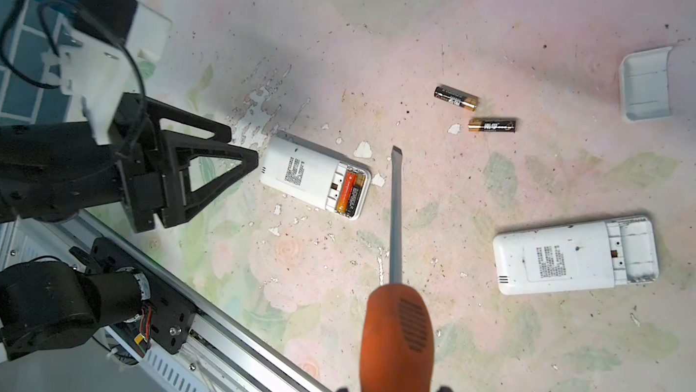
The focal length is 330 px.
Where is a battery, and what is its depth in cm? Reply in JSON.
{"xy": [445, 92], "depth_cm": 33.3}
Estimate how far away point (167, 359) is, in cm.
45.5
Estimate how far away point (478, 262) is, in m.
0.333
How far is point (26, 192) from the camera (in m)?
0.207
